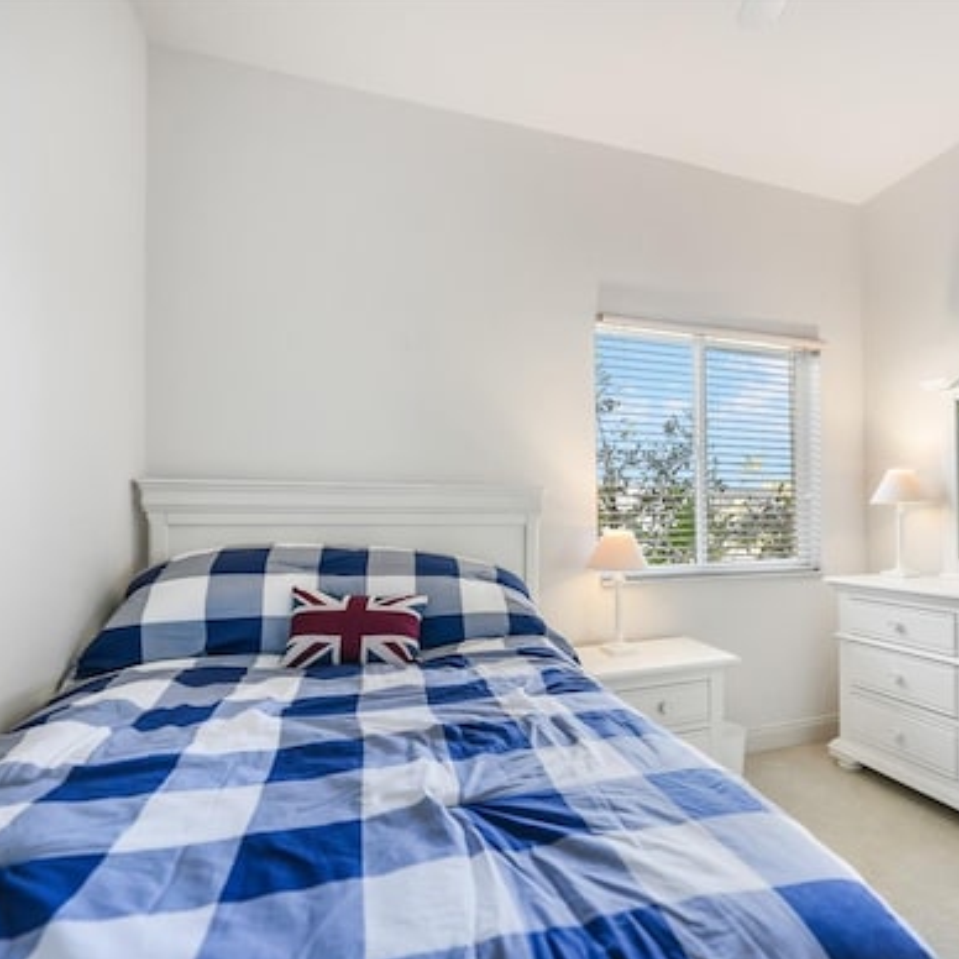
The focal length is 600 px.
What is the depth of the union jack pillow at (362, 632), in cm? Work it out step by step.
Opposite edges: (288, 626), (421, 634)
Actual size: about 35.8 cm
Size in the image = sqrt((421 - 288)^2 + (634 - 626)^2) = 133 px
Distance from the camera = focal length * actual size / size in the image = 600 * 35.8 / 133 = 161.5 cm
